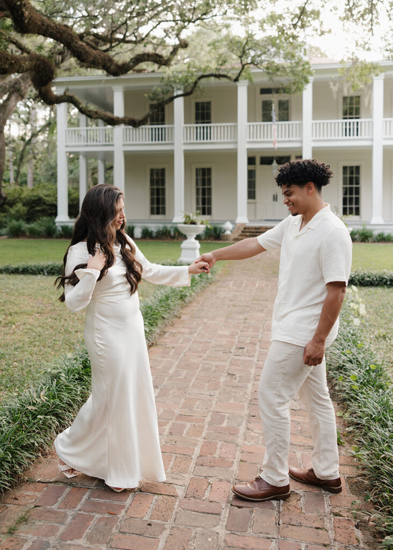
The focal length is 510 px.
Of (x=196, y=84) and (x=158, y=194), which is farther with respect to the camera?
(x=158, y=194)

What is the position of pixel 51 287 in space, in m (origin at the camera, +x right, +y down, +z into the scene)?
(-2.80, 0.23, 9.85)

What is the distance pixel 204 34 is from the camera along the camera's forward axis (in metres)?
20.6

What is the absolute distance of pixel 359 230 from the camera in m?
18.8

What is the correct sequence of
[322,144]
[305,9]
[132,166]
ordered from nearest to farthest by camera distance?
[305,9] → [322,144] → [132,166]

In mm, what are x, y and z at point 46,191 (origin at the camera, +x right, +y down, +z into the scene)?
(-7463, -4152, 25281)

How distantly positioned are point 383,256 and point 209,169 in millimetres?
10496

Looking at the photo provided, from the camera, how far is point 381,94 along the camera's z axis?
1909cm

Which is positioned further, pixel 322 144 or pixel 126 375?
pixel 322 144

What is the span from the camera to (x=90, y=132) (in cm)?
2158

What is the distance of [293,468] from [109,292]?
1.58 m

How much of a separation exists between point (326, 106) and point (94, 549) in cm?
2172

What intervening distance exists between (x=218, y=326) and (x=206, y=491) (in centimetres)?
405

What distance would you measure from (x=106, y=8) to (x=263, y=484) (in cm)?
1116

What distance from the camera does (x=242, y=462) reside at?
3.37m

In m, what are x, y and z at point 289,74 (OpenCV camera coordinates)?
(2.85, -6.13, 15.58)

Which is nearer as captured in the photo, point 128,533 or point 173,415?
point 128,533

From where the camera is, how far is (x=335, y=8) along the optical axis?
10.4 metres

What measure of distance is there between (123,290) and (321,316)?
3.69 feet

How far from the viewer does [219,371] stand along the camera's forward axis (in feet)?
17.1

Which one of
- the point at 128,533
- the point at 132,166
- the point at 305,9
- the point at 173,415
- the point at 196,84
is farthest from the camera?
the point at 132,166

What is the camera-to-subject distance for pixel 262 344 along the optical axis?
6.17 m

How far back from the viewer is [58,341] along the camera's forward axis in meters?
6.06
